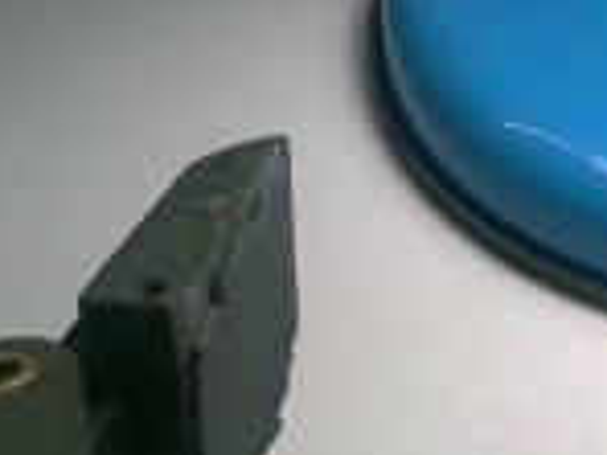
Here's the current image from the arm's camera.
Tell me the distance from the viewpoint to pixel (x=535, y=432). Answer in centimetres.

The estimated depth of pixel (x=535, y=432) from the camera is 15 cm.

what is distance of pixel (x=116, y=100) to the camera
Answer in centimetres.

In this image, the depth of pixel (x=116, y=100) is roughly 20 cm.

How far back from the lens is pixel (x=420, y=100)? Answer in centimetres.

Judging by eye, pixel (x=420, y=100) is 17 cm from the camera.

